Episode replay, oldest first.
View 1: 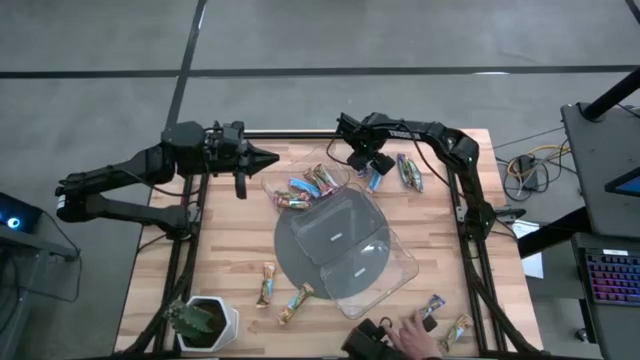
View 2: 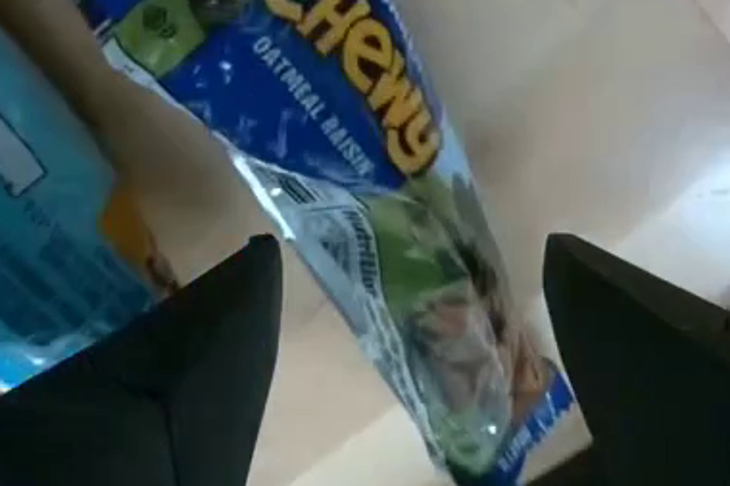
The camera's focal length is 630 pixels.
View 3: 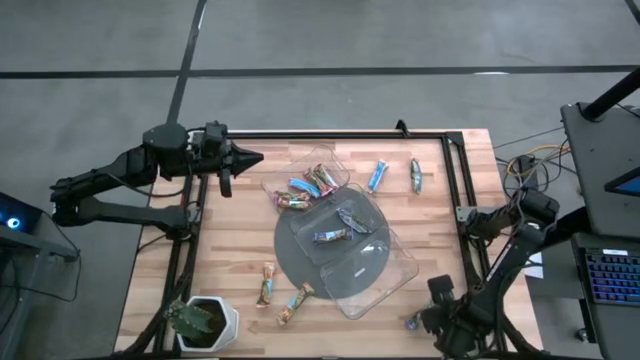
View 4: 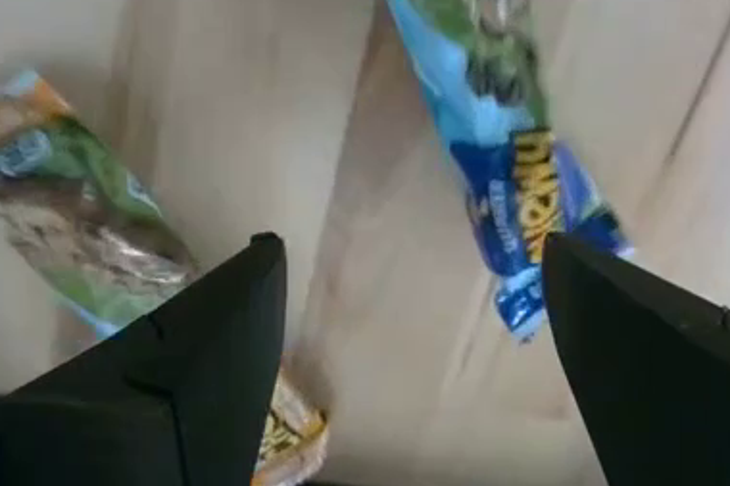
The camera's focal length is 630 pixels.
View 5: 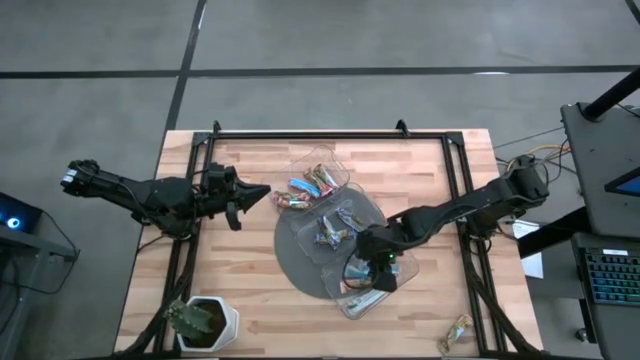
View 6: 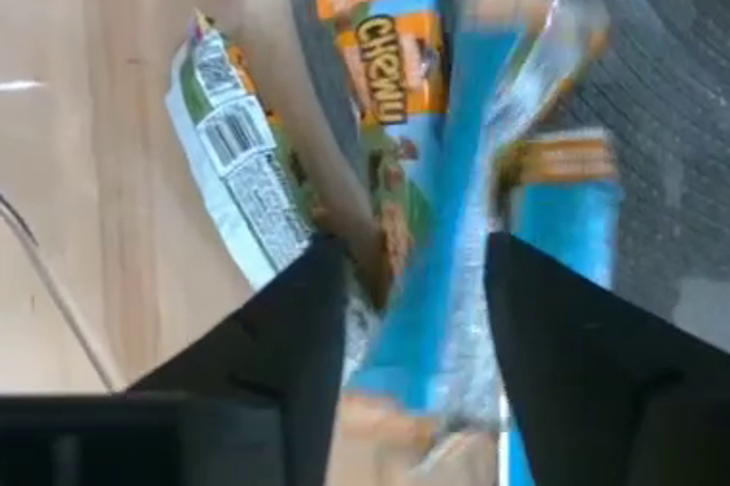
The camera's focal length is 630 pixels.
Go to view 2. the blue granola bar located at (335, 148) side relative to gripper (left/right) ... left
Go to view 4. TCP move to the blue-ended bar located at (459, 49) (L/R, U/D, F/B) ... 1cm to the right, 3cm up, 3cm forward
